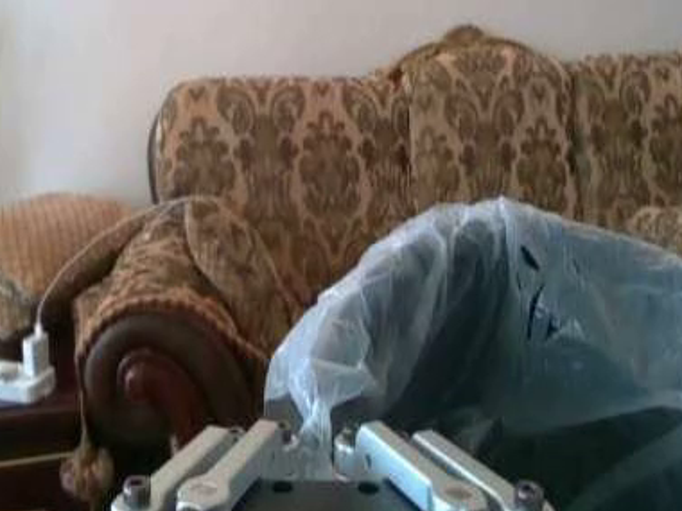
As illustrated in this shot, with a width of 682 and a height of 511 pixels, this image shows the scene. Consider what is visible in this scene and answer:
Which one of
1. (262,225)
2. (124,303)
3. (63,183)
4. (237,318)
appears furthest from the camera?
(63,183)

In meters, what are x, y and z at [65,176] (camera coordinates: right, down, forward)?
(-0.925, -0.199, 1.849)

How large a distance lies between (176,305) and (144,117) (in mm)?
950

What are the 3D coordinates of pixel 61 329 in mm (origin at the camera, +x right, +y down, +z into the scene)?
(-652, 128, 1295)

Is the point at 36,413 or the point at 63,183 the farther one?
the point at 63,183

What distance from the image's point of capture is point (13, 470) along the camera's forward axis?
113.1 cm

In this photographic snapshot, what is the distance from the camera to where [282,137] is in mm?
1694

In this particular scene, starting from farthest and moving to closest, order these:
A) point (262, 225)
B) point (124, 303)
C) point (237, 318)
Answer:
1. point (262, 225)
2. point (237, 318)
3. point (124, 303)

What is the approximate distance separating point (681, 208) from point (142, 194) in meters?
1.68

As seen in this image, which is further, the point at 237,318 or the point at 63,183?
the point at 63,183

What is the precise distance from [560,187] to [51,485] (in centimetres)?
157.0

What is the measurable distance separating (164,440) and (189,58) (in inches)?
43.29

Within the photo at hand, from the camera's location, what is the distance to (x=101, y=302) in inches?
44.34

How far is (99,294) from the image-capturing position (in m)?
1.17

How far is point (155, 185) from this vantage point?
5.936ft

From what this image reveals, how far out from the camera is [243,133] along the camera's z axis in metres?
1.66

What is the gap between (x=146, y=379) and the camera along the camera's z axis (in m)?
1.07

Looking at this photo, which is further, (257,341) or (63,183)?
(63,183)

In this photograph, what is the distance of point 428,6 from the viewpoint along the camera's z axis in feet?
6.74

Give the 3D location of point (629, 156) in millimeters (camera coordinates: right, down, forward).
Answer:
(904, -240, 1930)

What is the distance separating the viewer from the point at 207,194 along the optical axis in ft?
5.19

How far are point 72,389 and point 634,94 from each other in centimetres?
178.5

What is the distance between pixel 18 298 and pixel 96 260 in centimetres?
21.4
